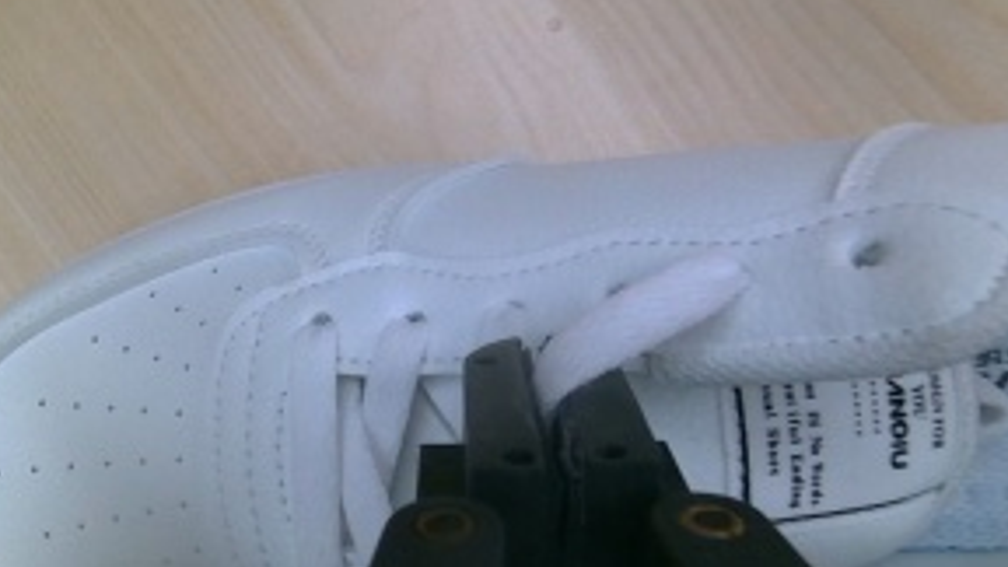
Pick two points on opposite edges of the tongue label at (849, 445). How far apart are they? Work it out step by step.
Real span: about 3.5 cm
Edge pixels: (736, 455), (963, 437)
Apparent span = sqrt((963 - 736)^2 + (455 - 437)^2) = 228 px
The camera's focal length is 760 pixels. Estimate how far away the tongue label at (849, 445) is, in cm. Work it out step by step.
Distance from the camera = focal length * real span / apparent span = 760 * 3.5 / 228 = 11.7 cm
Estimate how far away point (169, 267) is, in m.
0.127
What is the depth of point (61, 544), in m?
0.137
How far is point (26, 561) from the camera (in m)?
0.137
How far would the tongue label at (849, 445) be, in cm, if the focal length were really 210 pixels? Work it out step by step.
Distance from the camera = focal length * real span / apparent span = 210 * 3.5 / 228 = 3.2 cm
